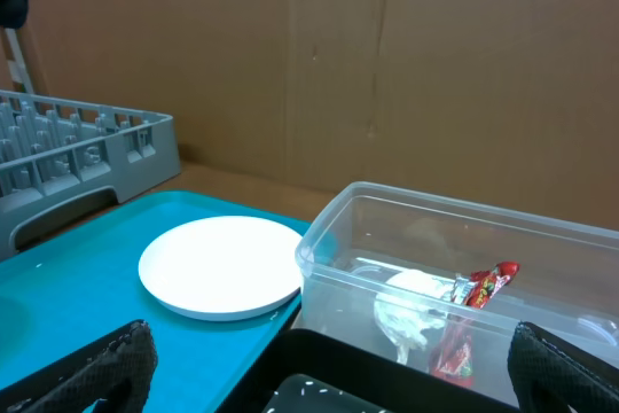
<question>The teal plastic tray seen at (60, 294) within 0.2 meters of the fingers' ends?</question>
<answer>No</answer>
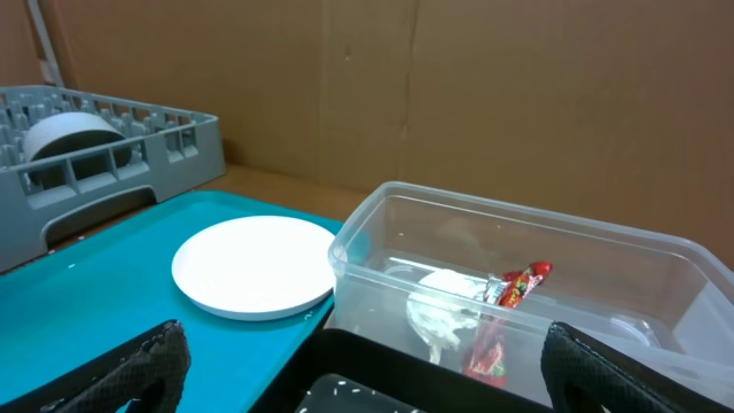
<question>The teal plastic tray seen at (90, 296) within 0.2 meters of the fingers' ends?</question>
<answer>No</answer>
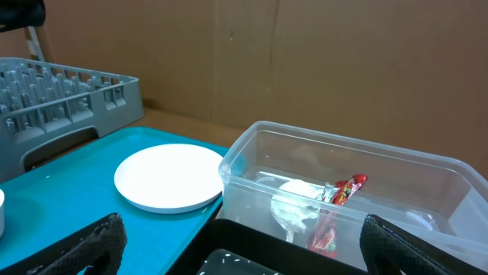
<question>The teal plastic tray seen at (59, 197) within 0.2 meters of the fingers' ends?</question>
<answer>No</answer>
